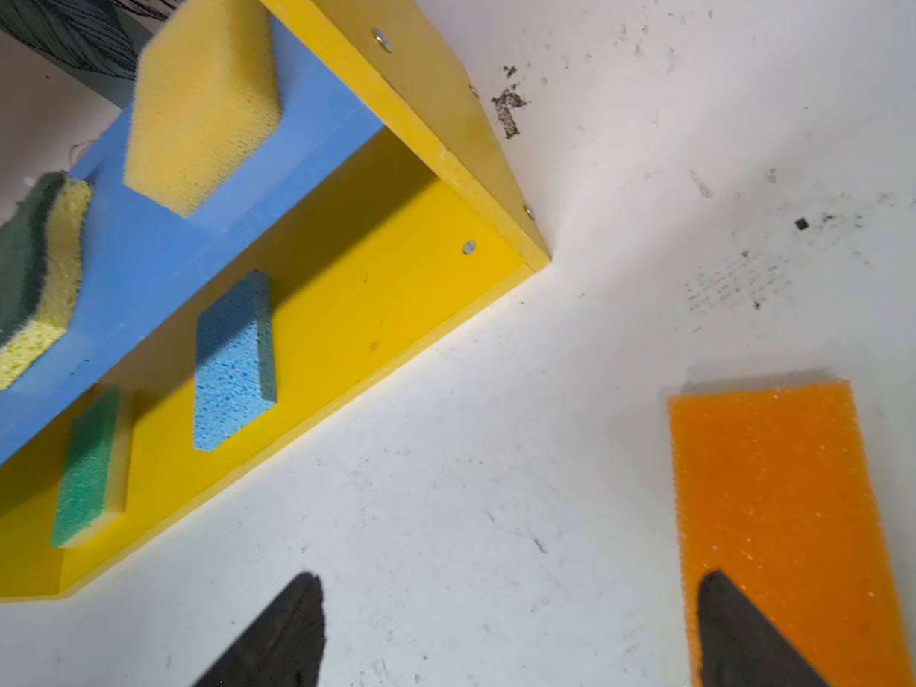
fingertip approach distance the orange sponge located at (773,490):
0.08 metres
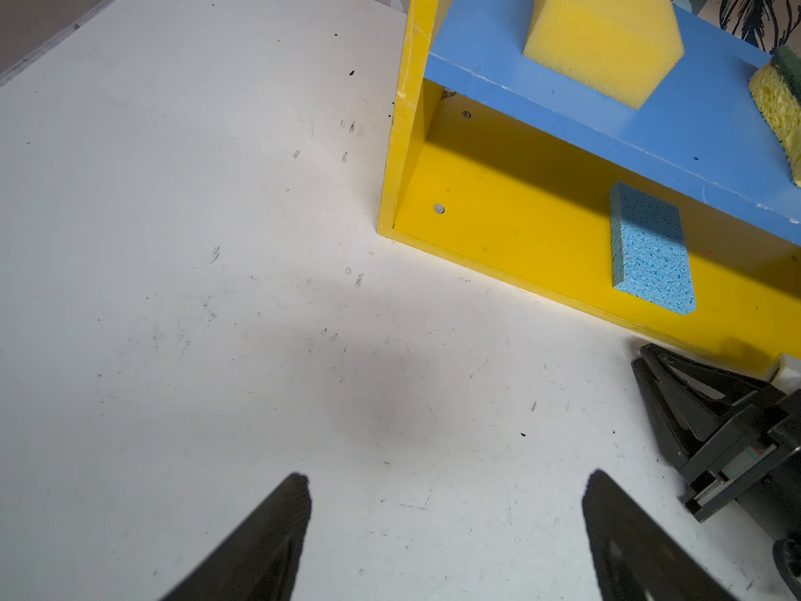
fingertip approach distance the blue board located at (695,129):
0.15 metres
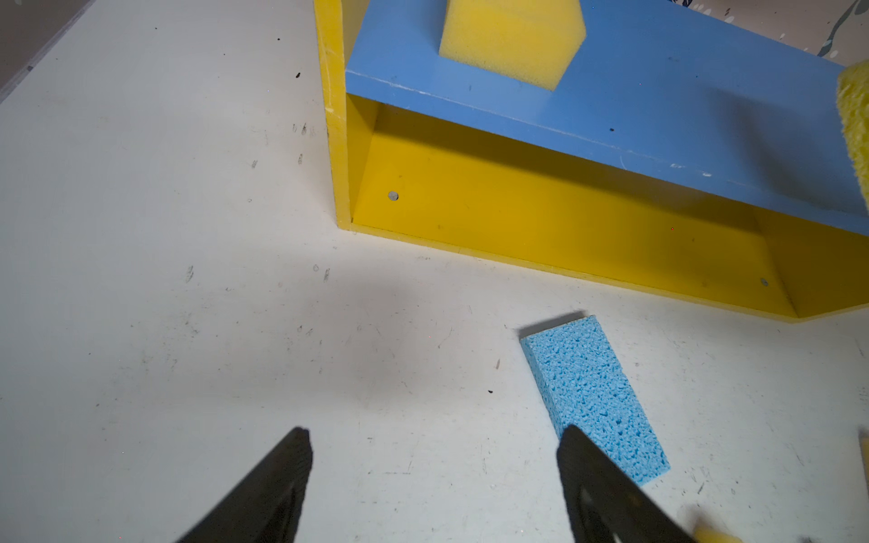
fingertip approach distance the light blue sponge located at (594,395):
0.11 metres
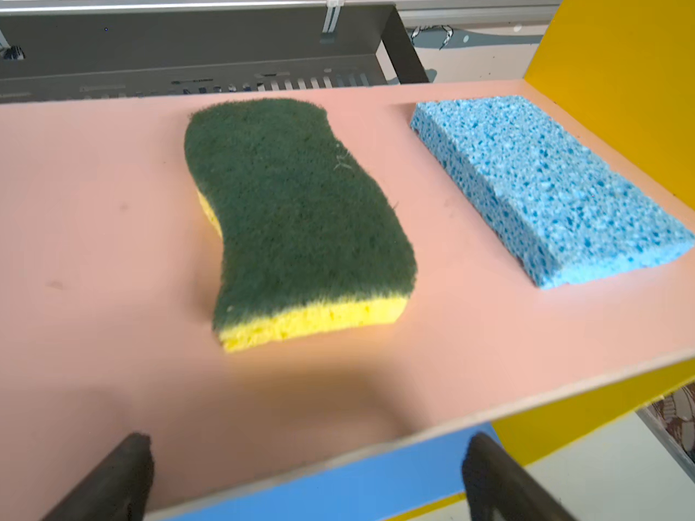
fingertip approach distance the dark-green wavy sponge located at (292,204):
0.06 metres
